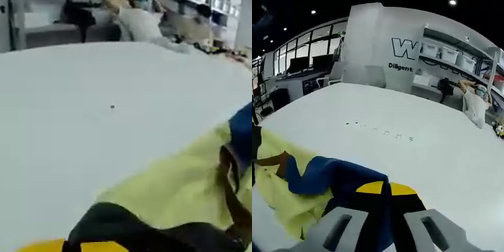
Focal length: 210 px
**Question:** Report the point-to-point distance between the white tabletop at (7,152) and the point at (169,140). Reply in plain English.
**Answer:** About 26.2 centimeters apart.

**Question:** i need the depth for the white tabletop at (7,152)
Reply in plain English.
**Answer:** 27.4 centimeters.

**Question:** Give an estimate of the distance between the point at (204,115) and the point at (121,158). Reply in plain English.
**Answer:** It comes to 26.9 centimeters.

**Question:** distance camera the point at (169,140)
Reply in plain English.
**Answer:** The camera is 36.4 centimeters from the point at (169,140).

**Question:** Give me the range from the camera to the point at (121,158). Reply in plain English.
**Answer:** I'd say 30.7 centimeters.

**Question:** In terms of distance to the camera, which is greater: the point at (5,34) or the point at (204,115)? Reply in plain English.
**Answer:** Looks like the point at (5,34).

